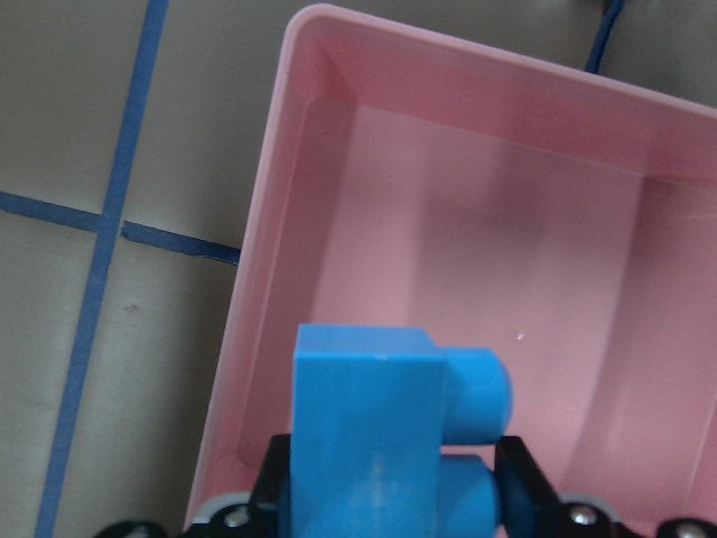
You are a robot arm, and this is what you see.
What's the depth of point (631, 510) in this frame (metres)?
0.343 m
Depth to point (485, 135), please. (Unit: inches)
11.9 in
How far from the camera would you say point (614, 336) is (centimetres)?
32.6 cm
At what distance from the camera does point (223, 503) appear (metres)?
0.119 m
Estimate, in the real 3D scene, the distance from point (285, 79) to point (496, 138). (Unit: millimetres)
155 mm
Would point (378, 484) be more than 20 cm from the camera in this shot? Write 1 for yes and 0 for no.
0
